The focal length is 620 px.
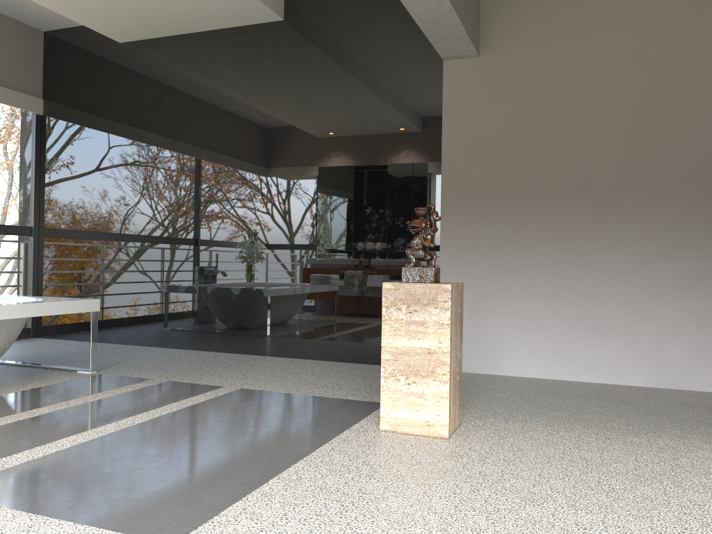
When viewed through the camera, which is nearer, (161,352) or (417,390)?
(417,390)

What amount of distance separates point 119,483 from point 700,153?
3863 millimetres

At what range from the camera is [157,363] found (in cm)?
467

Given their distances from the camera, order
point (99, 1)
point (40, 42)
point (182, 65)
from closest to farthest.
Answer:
point (99, 1) < point (182, 65) < point (40, 42)

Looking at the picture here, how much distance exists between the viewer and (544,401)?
359cm

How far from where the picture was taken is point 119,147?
5.69m

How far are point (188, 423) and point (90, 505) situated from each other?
100cm

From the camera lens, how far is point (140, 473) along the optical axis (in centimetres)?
225

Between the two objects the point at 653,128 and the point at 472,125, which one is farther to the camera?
the point at 472,125

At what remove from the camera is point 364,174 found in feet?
15.8

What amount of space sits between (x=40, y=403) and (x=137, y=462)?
1.25m

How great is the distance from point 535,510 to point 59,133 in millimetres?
5631

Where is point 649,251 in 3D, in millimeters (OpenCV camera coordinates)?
(1947, -63, 4095)

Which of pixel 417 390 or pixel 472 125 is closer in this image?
pixel 417 390

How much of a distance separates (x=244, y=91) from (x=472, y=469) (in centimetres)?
389

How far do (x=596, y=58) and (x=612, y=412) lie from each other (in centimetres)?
240

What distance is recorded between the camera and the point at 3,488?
2.08m

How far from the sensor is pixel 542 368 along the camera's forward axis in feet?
14.2

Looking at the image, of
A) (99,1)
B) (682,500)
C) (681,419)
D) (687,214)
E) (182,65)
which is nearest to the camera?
(682,500)

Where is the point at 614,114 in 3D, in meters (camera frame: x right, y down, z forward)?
(1.75, -0.99, 4.18)

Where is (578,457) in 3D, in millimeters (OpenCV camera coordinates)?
(916, 810, 2534)

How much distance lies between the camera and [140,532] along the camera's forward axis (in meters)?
1.77

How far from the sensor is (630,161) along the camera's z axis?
4.14 metres
